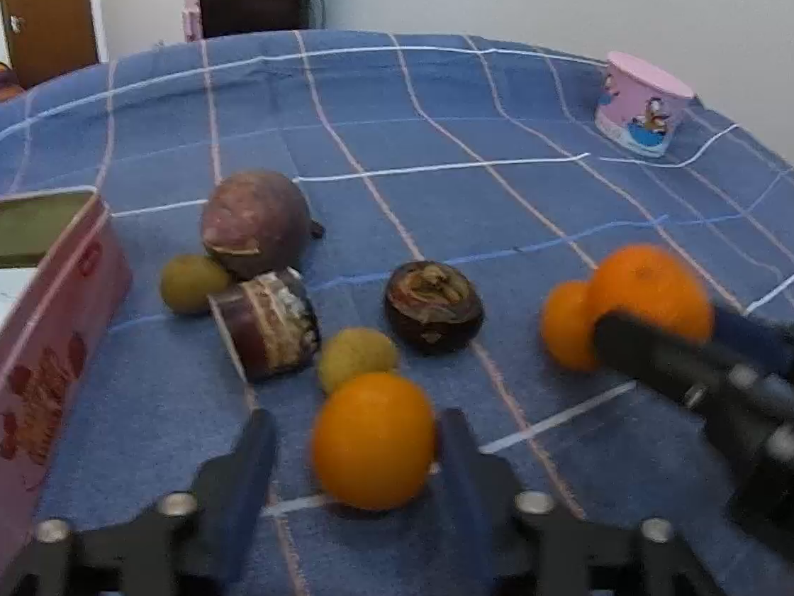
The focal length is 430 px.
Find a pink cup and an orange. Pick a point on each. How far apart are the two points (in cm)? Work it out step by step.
Pink cup: at (641, 106), depth ≈ 31.4 cm
Orange: at (373, 433), depth ≈ 10.7 cm
Difference in the image plane ≈ 35.2 cm
Depth difference = 31.4 − 10.7 = 20.7 cm
Distance = √(difference in the image plane² + depth difference²) = √(35.2² + 20.7²) = 40.8 cm
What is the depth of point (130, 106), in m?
0.304
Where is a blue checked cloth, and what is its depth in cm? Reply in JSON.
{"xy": [459, 151], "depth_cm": 29.3}
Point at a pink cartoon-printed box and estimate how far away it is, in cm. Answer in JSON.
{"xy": [14, 423], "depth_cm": 10.4}
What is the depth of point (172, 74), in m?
0.312
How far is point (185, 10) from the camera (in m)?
1.782
